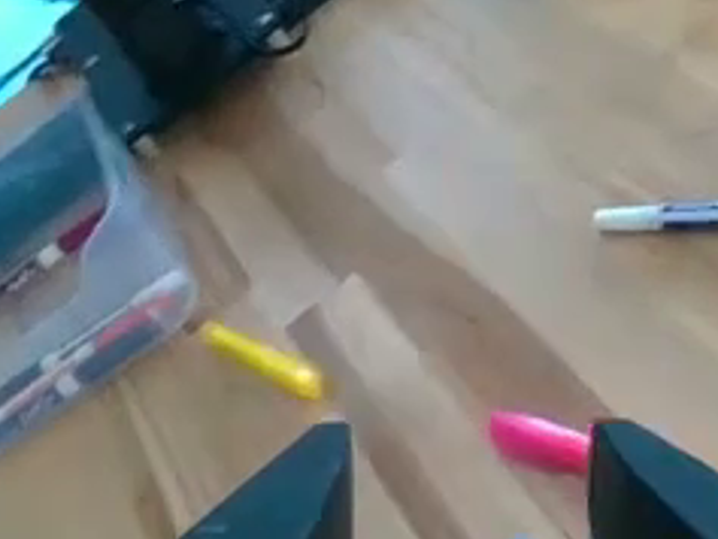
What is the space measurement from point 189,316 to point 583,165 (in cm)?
21.5

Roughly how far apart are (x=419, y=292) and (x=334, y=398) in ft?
0.203

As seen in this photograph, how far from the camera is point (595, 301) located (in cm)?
40.0

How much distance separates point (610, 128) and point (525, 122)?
46 mm

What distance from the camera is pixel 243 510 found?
3.22 inches

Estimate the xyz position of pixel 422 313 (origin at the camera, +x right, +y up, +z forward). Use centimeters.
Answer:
(2.9, -2.0, 44.0)

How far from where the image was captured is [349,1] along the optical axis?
628 mm

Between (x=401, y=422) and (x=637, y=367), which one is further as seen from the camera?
(x=401, y=422)

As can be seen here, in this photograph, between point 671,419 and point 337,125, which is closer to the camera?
point 671,419

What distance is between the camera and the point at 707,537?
7.4cm

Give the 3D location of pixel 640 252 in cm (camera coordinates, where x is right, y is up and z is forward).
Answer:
(11.7, 0.7, 40.3)

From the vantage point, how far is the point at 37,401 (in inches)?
20.08

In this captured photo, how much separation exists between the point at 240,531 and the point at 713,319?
1.067 ft

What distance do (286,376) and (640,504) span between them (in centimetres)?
36.7

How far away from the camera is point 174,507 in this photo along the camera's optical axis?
1.450ft

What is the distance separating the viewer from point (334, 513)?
0.086 m

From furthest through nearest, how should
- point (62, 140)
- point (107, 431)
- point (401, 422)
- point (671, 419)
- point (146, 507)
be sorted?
point (62, 140) > point (107, 431) > point (146, 507) > point (401, 422) > point (671, 419)

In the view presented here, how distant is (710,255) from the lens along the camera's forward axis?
15.18 inches

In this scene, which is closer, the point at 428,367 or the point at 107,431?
the point at 428,367

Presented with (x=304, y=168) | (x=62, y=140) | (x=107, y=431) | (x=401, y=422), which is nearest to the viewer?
(x=401, y=422)

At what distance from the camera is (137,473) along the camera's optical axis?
0.465 metres

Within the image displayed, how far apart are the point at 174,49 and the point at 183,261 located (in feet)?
0.513

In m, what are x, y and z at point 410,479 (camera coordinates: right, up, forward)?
(0.021, -0.084, 0.390)
